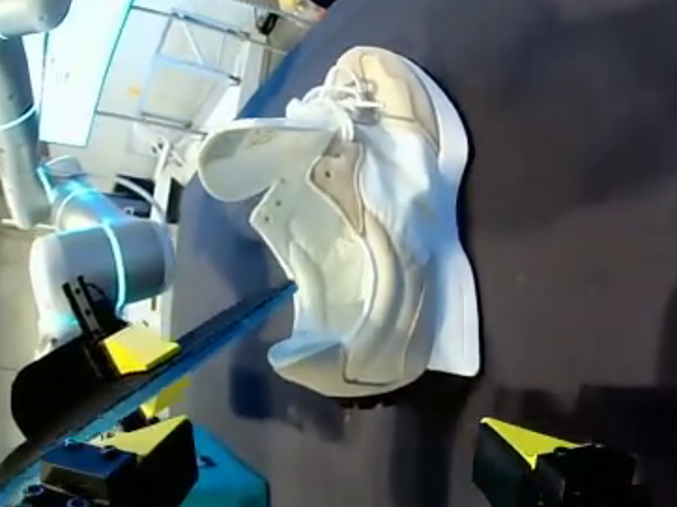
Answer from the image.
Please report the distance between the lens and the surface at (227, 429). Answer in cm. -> 56.8 cm.
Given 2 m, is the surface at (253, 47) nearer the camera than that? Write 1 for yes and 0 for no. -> 0
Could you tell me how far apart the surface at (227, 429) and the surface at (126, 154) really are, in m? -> 4.606 m.
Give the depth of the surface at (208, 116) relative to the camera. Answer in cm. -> 378.0 cm.
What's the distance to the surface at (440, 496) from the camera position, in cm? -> 23.1 cm.
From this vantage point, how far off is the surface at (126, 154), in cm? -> 420.5 cm.
